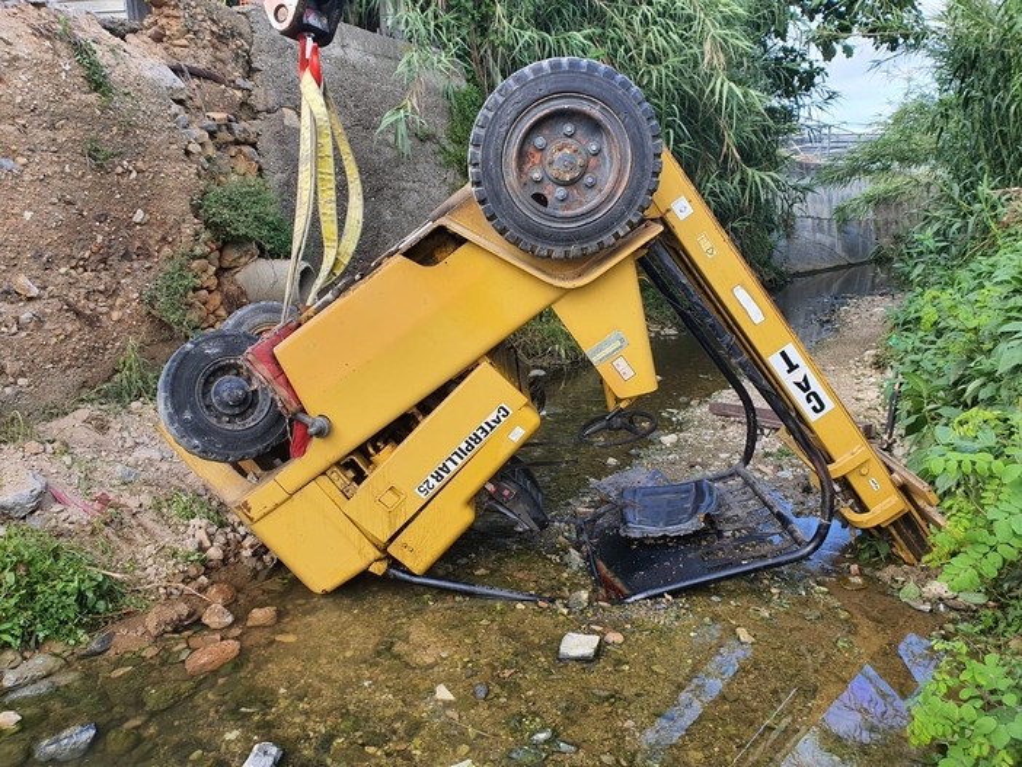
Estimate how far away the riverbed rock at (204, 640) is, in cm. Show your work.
Edges: (187, 645), (221, 634)
Physical size ≈ 13.5 cm
Size in the image = √((221 - 187)² + (645 - 634)²) = 36 px
Focal length ≈ 690 px
Distance from the camera = focal length · physical size / size in the image = 690 · 13.5 / 36 = 258.8 cm
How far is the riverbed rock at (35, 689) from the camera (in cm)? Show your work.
Edges: (2, 702), (80, 673)
Physical size ≈ 29.2 cm
Size in the image = √((80 - 2)² + (702 - 673)²) = 83 px
Distance from the camera = focal length · physical size / size in the image = 690 · 29.2 / 83 = 242.7 cm
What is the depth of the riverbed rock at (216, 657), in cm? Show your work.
Edges: (185, 666), (241, 647)
Physical size ≈ 21.6 cm
Size in the image = √((241 - 185)² + (666 - 647)²) = 59 px
Distance from the camera = focal length · physical size / size in the image = 690 · 21.6 / 59 = 252.6 cm
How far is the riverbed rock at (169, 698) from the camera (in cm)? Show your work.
Edges: (143, 703), (196, 686)
Physical size ≈ 18.9 cm
Size in the image = √((196 - 143)² + (703 - 686)²) = 56 px
Distance from the camera = focal length · physical size / size in the image = 690 · 18.9 / 56 = 232.9 cm
